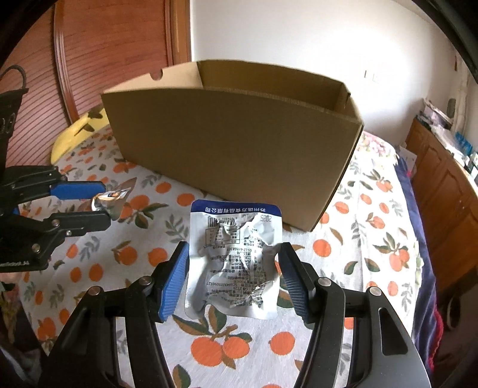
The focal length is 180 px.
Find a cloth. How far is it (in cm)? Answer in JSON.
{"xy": [374, 257], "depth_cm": 15.1}
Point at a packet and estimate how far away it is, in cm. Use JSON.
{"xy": [236, 259], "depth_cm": 10.3}
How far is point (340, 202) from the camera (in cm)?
20.5
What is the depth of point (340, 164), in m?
0.111
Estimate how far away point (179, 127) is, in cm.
15.7
